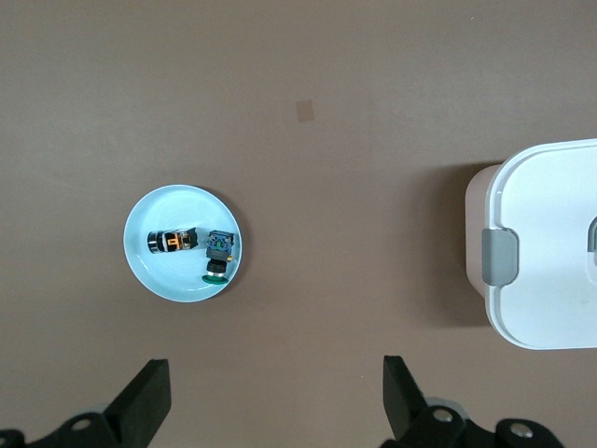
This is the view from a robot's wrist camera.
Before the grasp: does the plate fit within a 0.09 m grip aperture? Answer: No.
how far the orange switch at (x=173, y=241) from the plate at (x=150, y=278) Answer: Close to 0.092 m.
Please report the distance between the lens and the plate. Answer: 0.583 m or so.
